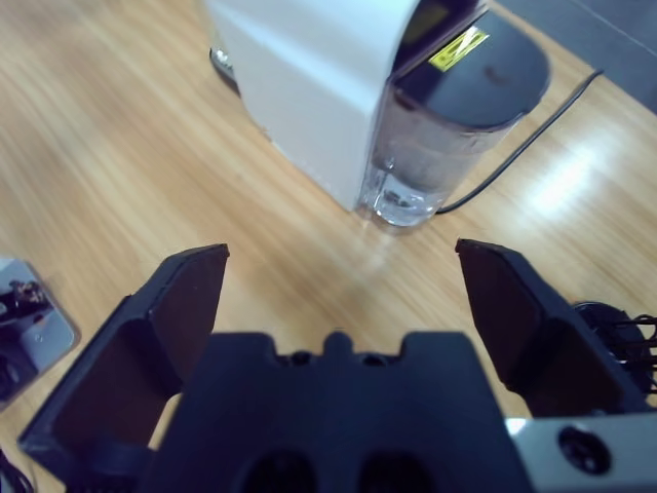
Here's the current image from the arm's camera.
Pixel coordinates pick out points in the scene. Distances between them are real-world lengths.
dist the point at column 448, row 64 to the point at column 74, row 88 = 43.9 centimeters
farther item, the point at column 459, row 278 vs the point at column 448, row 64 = the point at column 459, row 278
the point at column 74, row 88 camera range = 36.3 centimeters
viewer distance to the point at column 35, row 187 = 32.2 centimeters
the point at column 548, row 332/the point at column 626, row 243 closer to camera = the point at column 548, row 332
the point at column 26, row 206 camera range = 31.5 centimeters
